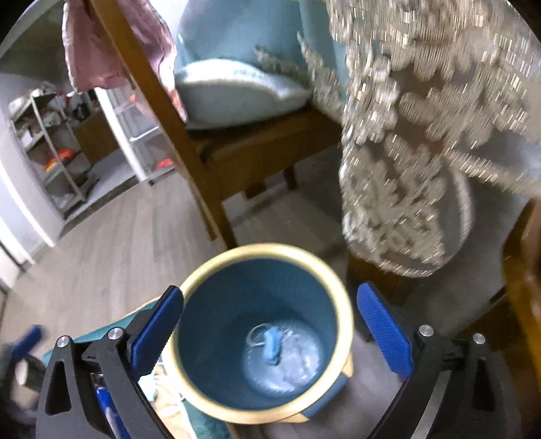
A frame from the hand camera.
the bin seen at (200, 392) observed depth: 19.9 centimeters.
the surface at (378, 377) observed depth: 34.1 centimeters.
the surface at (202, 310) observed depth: 33.5 centimeters.
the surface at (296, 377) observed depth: 37.8 centimeters.
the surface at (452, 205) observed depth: 11.8 centimeters.
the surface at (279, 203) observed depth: 84.8 centimeters.
